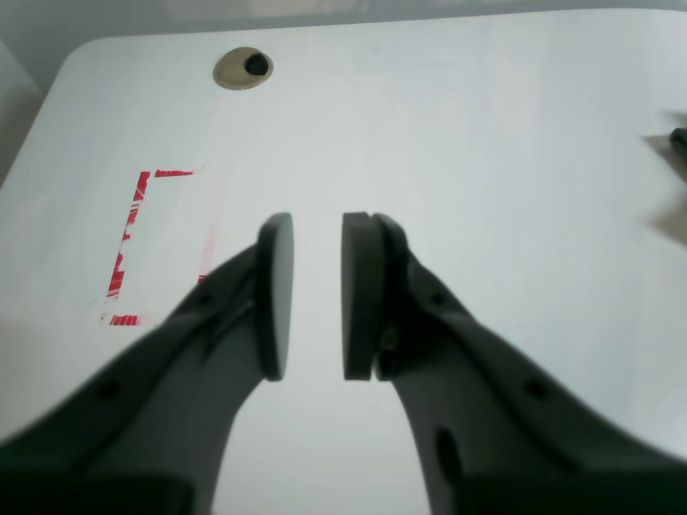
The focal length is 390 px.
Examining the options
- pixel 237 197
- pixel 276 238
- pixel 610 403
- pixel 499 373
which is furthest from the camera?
pixel 237 197

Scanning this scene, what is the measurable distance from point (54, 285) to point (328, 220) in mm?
241

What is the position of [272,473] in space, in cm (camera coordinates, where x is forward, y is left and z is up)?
(24.5, 4.6, -13.8)

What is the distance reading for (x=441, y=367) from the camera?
0.253 ft

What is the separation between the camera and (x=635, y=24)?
0.436 m

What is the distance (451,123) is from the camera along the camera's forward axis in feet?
1.250

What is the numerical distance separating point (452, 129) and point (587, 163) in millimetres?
120

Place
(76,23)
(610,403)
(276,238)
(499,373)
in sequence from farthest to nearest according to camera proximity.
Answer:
(76,23)
(610,403)
(276,238)
(499,373)

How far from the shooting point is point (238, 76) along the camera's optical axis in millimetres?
435

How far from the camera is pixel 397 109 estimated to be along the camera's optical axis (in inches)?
15.54

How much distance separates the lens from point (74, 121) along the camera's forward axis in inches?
16.48

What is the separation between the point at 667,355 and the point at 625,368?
31mm

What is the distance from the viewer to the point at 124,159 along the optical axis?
0.385 m

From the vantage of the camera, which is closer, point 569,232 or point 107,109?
point 569,232

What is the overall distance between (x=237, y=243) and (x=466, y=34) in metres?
0.353

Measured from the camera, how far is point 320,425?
0.257m

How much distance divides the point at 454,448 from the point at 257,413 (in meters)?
0.218

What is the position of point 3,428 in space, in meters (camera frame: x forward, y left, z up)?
(0.265, 0.245, -0.123)

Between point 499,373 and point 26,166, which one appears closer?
point 499,373

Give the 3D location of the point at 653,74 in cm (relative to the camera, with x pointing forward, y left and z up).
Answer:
(39.8, -30.9, 18.3)

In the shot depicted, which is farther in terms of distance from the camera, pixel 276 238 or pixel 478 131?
pixel 478 131

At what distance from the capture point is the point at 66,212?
357 millimetres

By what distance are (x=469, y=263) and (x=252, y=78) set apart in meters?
0.314
